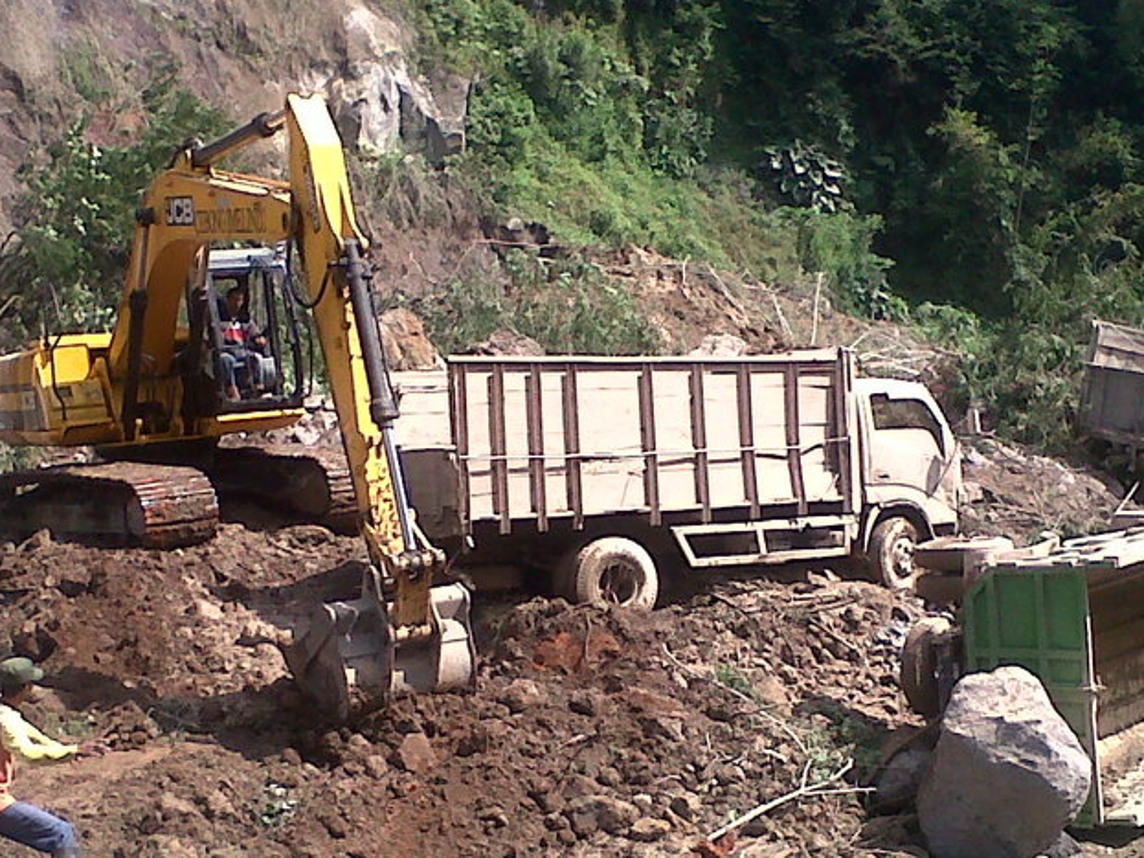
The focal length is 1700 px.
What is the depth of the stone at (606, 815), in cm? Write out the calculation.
Opposite edges: (564, 814), (639, 815)
Physical span ≈ 35.2 cm
Span in the image = √((639 - 564)² + (815 - 814)²) = 75 px
Distance from the camera = focal length · physical span / span in the image = 1700 · 35.2 / 75 = 797.9 cm
